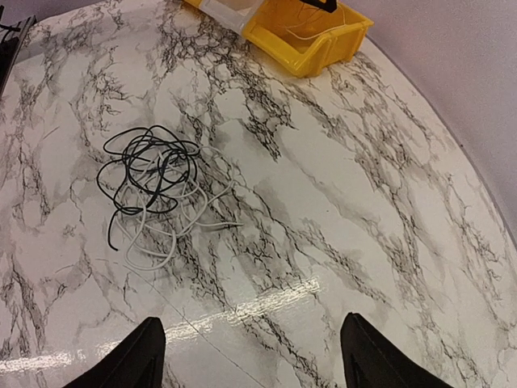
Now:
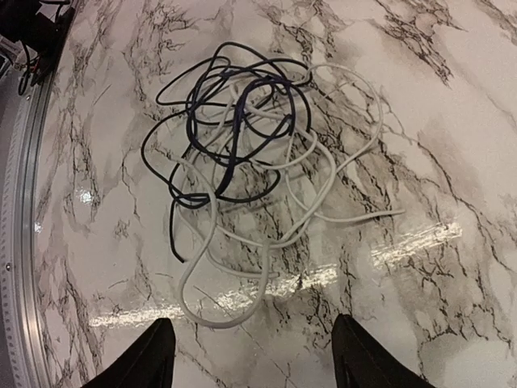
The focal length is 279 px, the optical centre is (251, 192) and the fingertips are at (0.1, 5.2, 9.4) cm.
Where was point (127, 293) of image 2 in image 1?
[71, 274]
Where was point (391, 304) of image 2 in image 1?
[238, 271]
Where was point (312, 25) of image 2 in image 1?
[204, 118]
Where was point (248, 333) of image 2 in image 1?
[158, 291]
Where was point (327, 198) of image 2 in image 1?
[202, 216]
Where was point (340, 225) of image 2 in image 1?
[208, 229]
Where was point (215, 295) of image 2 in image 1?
[137, 269]
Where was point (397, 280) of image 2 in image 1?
[240, 258]
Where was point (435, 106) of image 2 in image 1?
[266, 172]
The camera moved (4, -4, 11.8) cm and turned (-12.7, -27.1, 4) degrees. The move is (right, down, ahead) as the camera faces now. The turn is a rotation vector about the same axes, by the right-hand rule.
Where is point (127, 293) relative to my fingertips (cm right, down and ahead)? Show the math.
Match in image 1: (71, 274)
Lens distortion: too large to triangulate
Depth by eye ~ 17.0 cm
Right of the camera ~ -8.6 cm
Down from the camera ~ 7.0 cm
From the fingertips = (right, down, depth) - fingertips = (-8.6, 7.0, 17.0) - (0.1, 5.2, 9.4) = (-8.7, 1.8, 7.6) cm
Between the fingers? no
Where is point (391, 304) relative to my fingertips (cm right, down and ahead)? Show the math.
Match in image 1: (238, 271)
Lens distortion: too large to triangulate
Depth by eye ~ 11.5 cm
Right of the camera ~ 6.7 cm
Down from the camera ~ 5.4 cm
From the fingertips = (right, down, depth) - fingertips = (6.7, 5.4, 11.5) - (0.1, 5.2, 9.4) = (6.6, 0.2, 2.1) cm
Between the fingers? no
